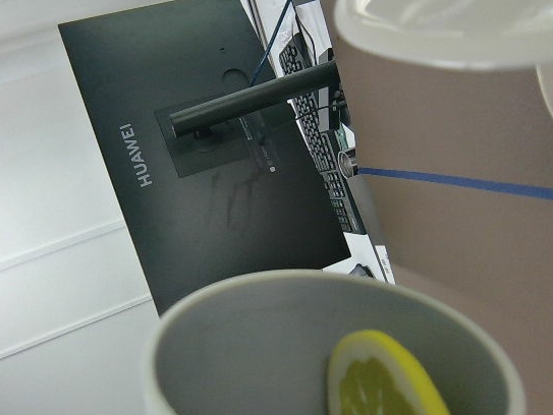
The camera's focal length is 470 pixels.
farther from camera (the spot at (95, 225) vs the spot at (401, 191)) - the spot at (95, 225)
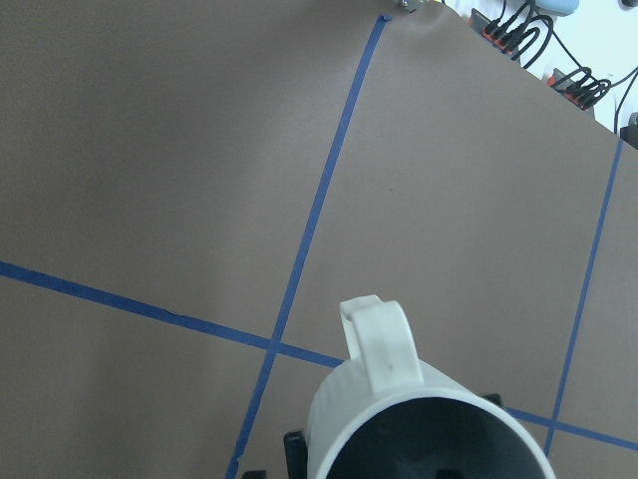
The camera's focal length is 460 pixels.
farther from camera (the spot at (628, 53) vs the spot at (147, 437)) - the spot at (628, 53)
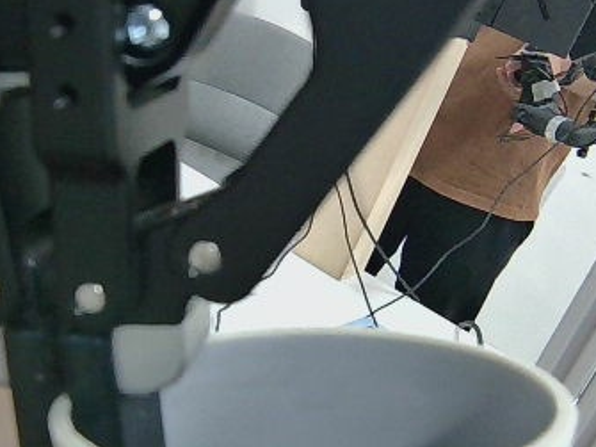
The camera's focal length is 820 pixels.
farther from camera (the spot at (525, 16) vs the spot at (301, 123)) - the spot at (525, 16)
